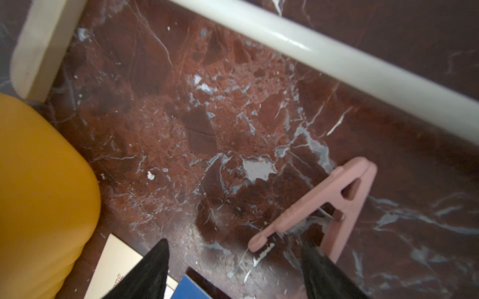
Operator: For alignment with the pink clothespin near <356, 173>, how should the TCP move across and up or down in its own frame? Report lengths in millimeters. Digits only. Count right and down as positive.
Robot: [65, -37]
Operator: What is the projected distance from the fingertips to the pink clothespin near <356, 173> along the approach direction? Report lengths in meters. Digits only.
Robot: 0.013
